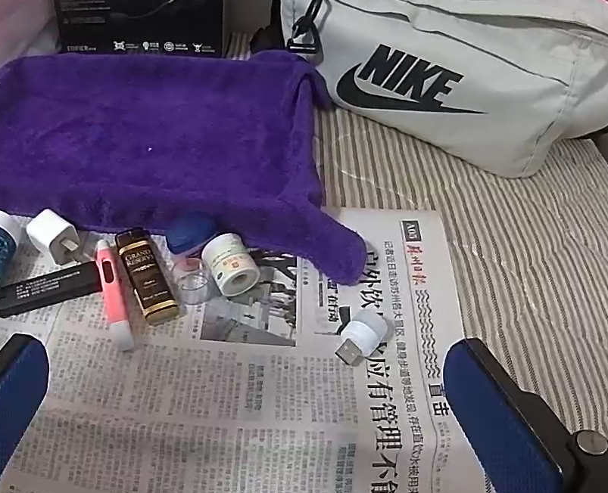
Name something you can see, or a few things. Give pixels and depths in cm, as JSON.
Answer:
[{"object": "newspaper", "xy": [207, 486], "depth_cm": 22.1}]

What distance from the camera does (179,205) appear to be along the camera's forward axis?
12.31 inches

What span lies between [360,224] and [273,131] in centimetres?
13.0

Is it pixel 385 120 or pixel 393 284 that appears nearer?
pixel 393 284

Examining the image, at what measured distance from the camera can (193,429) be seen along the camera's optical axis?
0.788 ft

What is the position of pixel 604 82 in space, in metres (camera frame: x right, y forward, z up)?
(0.281, 0.343, 0.140)

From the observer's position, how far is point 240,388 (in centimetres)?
26.5

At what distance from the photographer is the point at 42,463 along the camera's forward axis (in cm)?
21.0

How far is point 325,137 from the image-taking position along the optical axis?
0.437m

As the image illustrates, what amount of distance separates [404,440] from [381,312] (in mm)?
92

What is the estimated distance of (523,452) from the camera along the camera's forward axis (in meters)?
0.075

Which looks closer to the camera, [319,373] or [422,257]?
[319,373]

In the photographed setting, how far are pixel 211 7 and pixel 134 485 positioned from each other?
46.7 cm

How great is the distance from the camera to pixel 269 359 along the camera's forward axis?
281 mm

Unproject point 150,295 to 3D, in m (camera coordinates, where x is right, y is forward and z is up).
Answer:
(-0.098, 0.288, -0.033)

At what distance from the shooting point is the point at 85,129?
39.9 cm

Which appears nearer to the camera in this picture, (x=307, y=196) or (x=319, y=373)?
(x=319, y=373)

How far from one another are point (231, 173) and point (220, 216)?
73 millimetres
